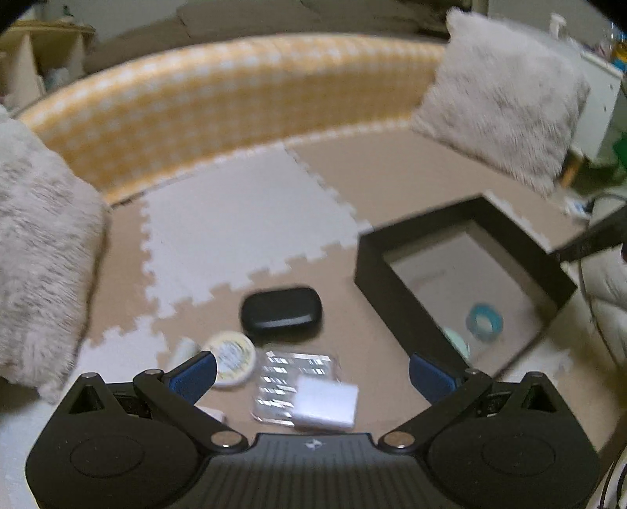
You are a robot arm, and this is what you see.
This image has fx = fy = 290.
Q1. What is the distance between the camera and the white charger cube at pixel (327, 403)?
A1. The depth is 20.3 cm.

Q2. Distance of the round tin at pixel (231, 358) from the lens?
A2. The round tin at pixel (231, 358) sits about 25.2 cm away.

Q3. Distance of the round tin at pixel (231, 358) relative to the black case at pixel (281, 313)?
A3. It's about 6.2 cm.

